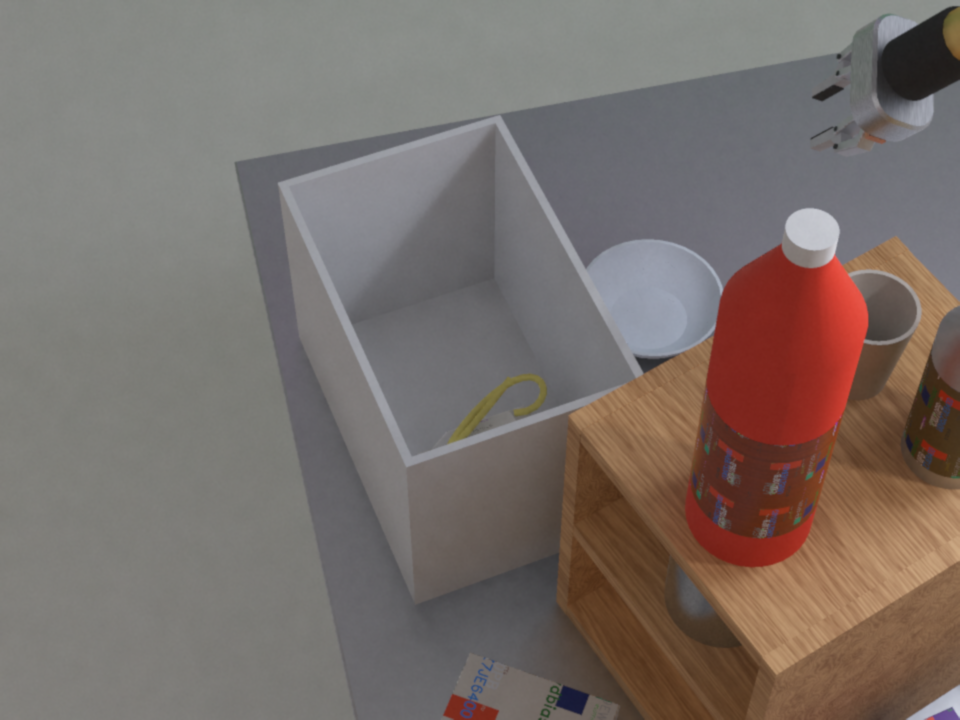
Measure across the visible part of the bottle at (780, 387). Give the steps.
Physical size ≈ 8.6 cm
Opposite edges: (708, 367), (844, 406)
Size in pixels = √((844 − 708)² + (406 − 367)²) = 141 px
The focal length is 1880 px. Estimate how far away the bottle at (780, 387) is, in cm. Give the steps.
Distance from the camera = focal length × physical size / size in pixels = 1880 × 8.6 / 141 = 114.7 cm
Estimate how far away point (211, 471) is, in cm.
241.1
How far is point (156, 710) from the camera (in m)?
2.22
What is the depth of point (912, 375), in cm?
136.9
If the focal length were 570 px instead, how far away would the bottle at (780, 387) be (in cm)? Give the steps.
Distance from the camera = focal length × physical size / size in pixels = 570 × 8.6 / 141 = 34.8 cm
